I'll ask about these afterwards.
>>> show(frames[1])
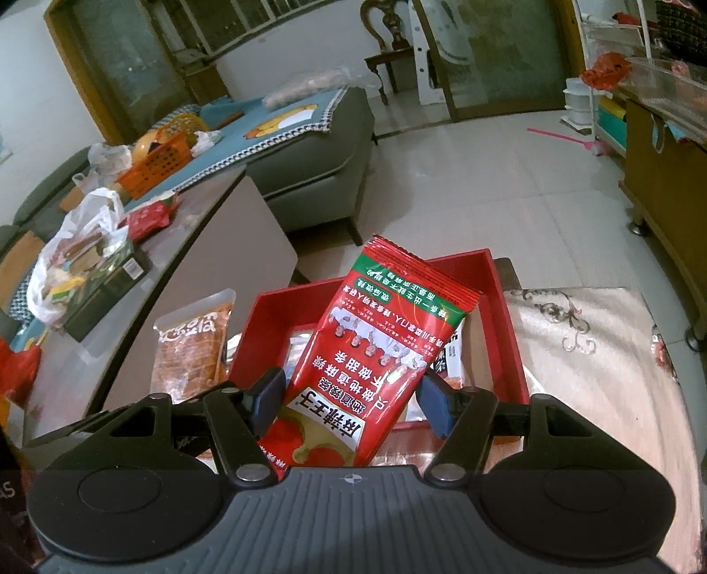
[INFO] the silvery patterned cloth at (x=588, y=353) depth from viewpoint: 268mm.
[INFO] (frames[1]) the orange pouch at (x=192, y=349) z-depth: 216mm.
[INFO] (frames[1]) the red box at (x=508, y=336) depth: 252mm.
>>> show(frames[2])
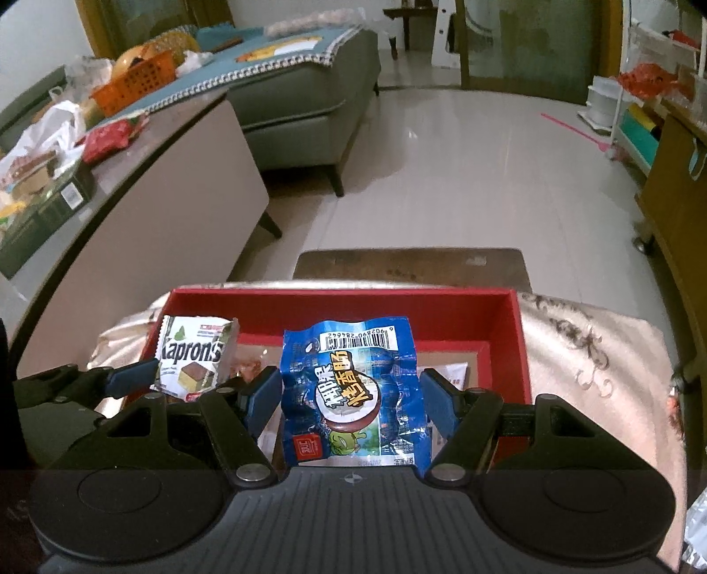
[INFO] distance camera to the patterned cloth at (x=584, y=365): 230mm.
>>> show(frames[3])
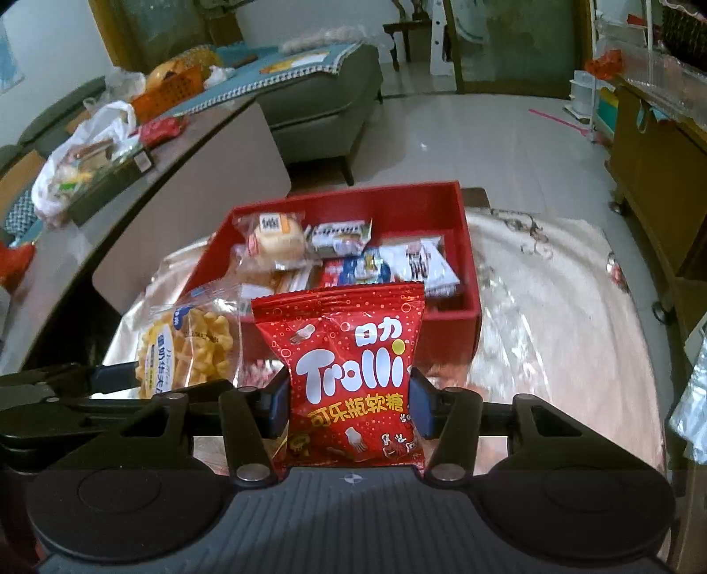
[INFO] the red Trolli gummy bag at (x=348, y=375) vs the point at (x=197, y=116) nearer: The red Trolli gummy bag at (x=348, y=375).
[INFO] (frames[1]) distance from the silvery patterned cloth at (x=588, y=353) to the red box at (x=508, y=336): 111mm.
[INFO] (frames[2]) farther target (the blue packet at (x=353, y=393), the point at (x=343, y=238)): The point at (x=343, y=238).
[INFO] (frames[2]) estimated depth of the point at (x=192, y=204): 485mm.
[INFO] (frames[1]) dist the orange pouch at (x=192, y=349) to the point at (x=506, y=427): 208mm.
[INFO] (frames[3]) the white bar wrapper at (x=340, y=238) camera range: 361mm.
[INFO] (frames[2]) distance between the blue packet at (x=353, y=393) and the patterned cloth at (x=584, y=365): 221mm.
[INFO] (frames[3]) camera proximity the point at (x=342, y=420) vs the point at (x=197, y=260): The point at (x=342, y=420).
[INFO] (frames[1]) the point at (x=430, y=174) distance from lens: 1176mm.
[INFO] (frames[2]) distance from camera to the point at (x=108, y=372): 159mm.
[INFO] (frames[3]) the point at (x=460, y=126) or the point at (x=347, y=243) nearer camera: The point at (x=347, y=243).
